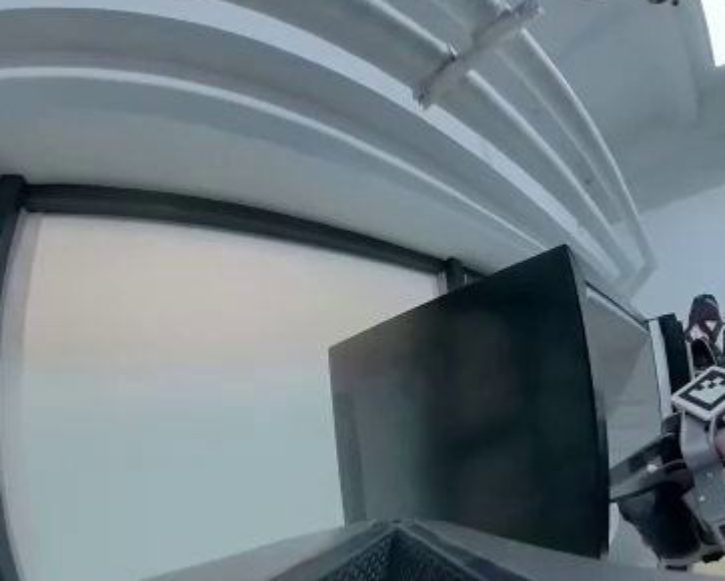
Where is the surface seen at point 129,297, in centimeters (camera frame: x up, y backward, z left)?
(1.3, -73.3, 62.8)

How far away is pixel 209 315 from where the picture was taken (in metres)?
0.831

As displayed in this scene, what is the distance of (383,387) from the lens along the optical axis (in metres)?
0.313

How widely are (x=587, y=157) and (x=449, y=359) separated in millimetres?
1346

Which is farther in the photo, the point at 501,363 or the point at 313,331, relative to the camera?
the point at 313,331

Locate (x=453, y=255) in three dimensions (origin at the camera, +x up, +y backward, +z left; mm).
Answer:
(174, -1416, -423)

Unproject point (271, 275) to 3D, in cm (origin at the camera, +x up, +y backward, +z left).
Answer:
(5.4, -98.2, 29.1)

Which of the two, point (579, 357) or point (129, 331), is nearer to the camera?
point (579, 357)

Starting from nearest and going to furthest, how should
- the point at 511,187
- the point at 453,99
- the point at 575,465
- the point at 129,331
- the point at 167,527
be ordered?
the point at 575,465 → the point at 167,527 → the point at 129,331 → the point at 453,99 → the point at 511,187

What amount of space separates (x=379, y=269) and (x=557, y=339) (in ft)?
3.568

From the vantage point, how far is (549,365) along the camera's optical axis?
6.71 inches

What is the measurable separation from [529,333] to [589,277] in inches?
2.70

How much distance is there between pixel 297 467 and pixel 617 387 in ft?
2.700

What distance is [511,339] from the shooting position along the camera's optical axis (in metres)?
0.198

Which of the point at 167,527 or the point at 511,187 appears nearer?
the point at 167,527

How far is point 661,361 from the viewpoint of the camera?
1.168 feet

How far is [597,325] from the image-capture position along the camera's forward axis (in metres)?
0.269

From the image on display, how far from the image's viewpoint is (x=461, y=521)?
7.66 inches

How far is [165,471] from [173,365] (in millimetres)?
276

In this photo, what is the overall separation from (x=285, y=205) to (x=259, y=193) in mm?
97

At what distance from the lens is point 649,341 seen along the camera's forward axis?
0.370m

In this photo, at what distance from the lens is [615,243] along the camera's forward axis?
1735mm

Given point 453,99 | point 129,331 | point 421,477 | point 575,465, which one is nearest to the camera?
point 575,465
